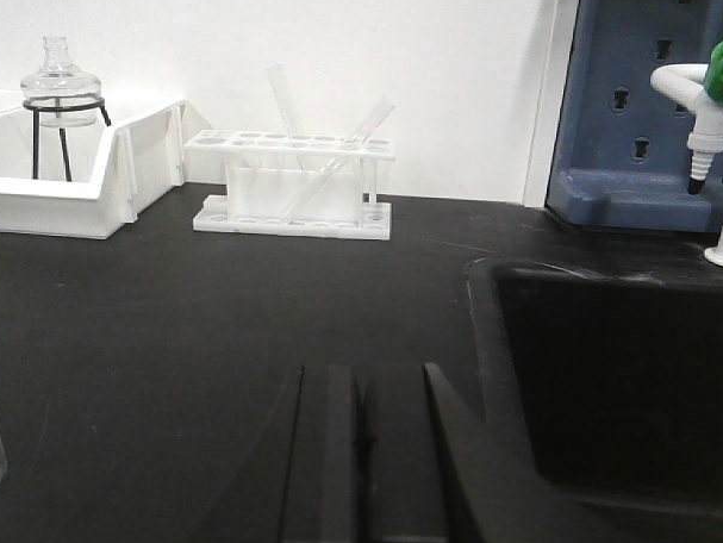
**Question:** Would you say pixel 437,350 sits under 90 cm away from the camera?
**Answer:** Yes

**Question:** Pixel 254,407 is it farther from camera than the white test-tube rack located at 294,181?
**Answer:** No

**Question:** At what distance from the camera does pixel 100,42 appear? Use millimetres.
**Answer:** It's roughly 735 mm from the lens.

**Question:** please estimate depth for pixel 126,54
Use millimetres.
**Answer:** 738 mm.

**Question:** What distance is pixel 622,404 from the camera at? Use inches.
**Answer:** Approximately 24.6 in.

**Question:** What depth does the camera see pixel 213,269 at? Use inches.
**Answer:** Pixel 213,269 sits about 22.2 in away.

